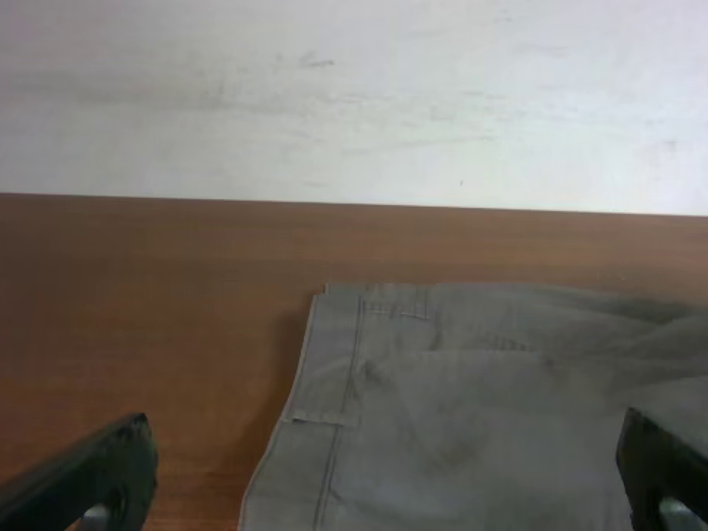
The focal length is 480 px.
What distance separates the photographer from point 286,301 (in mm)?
439

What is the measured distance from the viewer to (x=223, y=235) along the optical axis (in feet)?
1.79

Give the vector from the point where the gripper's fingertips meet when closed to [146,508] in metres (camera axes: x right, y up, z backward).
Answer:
(-0.047, -0.014, -0.002)

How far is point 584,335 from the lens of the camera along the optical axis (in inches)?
15.79

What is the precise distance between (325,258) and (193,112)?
24.3cm

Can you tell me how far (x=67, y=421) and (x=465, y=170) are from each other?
0.49m

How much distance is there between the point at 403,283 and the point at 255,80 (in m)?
0.29

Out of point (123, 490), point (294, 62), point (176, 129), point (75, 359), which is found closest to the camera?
point (123, 490)

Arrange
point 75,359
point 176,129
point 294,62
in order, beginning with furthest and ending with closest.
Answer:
point 176,129
point 294,62
point 75,359

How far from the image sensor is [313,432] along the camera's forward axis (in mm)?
312

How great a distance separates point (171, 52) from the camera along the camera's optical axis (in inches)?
21.41

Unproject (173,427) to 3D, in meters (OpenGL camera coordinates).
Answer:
(-0.115, -0.104, -0.316)

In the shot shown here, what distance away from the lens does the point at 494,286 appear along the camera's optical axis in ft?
1.53

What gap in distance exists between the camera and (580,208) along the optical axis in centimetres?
62.8

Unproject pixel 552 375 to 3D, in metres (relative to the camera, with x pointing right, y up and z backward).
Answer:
(0.154, -0.085, -0.359)

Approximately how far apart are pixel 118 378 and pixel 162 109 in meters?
0.35

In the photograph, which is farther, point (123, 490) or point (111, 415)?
point (111, 415)

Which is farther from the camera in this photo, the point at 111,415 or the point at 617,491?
the point at 111,415

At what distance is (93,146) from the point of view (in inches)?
23.49

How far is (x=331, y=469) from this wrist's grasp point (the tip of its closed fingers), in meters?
0.21

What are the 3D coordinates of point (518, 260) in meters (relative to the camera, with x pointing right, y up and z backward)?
(0.180, 0.006, -0.512)

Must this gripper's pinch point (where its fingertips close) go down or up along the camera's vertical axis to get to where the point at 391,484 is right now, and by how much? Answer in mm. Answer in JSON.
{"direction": "down", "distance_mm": 95}

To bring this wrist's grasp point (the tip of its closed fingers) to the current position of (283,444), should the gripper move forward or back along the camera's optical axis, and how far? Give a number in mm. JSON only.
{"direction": "forward", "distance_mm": 209}

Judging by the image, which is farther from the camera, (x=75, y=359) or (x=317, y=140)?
(x=317, y=140)

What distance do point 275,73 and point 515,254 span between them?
341 mm

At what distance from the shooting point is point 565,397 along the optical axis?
13.33 inches

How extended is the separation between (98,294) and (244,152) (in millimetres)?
244
